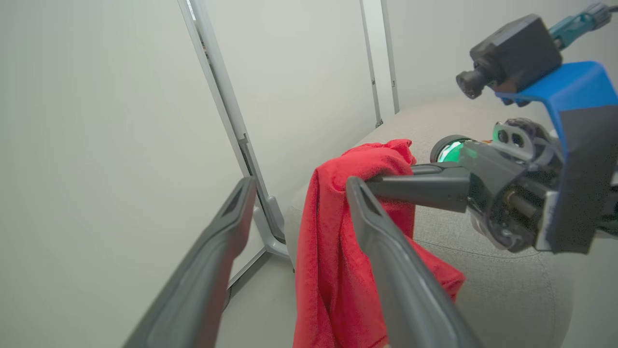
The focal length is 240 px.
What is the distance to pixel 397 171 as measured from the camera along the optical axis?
164mm

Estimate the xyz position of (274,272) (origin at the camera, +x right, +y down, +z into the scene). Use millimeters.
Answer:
(-130, 404, 890)

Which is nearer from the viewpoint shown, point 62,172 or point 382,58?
point 62,172

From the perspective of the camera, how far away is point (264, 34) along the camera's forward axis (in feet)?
2.752

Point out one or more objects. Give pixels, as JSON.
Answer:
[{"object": "garment", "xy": [333, 270]}]

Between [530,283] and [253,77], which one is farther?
[253,77]

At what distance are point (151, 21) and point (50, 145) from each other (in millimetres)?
371

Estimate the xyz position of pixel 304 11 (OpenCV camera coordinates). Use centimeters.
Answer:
(-1.8, -65.4, 98.2)

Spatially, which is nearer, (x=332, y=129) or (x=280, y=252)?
(x=280, y=252)

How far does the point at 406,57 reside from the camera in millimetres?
1111

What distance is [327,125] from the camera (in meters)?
1.169

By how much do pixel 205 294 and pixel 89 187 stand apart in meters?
0.641

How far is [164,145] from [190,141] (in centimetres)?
7.1

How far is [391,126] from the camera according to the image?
914 mm

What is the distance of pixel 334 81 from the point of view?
1.190 meters

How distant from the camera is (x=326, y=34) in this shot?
3.644ft

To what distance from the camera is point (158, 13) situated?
0.586 m

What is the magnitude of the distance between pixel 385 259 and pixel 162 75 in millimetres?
726
